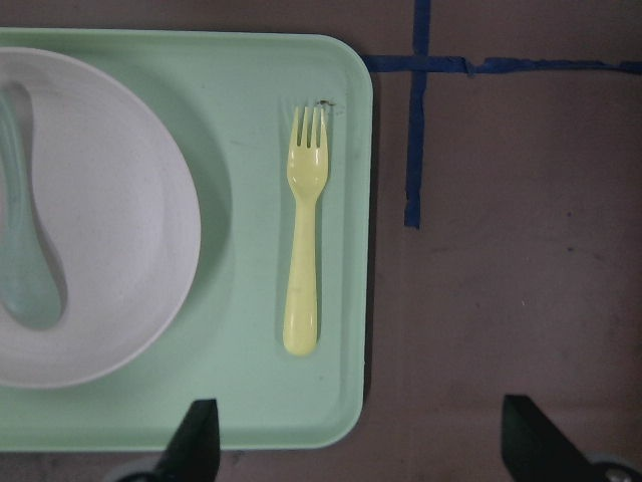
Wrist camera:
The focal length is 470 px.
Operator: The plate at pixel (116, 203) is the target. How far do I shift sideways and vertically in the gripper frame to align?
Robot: Left 14.0 centimeters / up 6.8 centimeters.
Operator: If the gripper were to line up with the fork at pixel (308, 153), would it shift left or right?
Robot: Left.
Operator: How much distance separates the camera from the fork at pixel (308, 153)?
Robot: 28.9 centimeters.
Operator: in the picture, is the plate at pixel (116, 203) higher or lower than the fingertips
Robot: Higher.
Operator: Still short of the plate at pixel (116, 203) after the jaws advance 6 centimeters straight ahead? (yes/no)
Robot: Yes.
